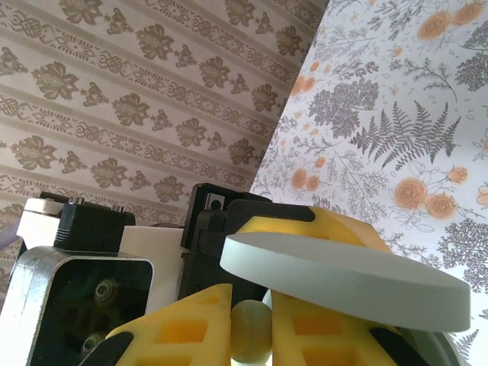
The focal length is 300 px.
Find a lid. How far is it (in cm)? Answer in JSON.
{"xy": [374, 285], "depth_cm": 5.3}
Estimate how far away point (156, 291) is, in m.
0.137
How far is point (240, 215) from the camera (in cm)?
12.4
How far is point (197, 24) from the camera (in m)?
0.607
